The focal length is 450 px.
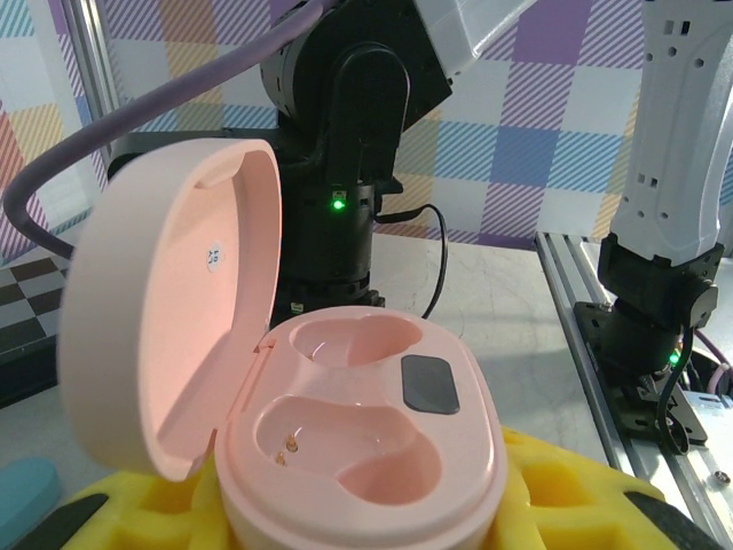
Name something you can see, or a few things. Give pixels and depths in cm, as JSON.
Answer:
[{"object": "open pink case", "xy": [354, 458], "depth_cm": 7.5}]

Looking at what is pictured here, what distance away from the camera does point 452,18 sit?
181 mm

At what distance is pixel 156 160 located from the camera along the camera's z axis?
7.1 cm

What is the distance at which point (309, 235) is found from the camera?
0.715 feet

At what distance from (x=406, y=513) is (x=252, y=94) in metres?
0.752

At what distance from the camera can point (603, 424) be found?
392 millimetres

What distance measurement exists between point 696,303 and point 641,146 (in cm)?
13.6

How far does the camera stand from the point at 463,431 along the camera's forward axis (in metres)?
0.076

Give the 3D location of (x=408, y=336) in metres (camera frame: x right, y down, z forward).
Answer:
(0.011, 0.014, 0.105)

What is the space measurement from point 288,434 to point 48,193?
0.778 metres

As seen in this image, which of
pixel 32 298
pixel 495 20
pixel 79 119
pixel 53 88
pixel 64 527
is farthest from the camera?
pixel 79 119

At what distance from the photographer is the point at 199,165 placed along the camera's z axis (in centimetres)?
7.1

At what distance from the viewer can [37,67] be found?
63.9 centimetres

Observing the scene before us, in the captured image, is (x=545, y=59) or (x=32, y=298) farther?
(x=545, y=59)

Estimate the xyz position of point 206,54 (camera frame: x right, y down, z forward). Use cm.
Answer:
(-23.9, -34.7, 69.7)

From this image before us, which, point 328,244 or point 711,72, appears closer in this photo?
point 328,244

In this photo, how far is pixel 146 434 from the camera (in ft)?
0.197

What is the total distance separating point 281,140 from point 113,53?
2.269 ft
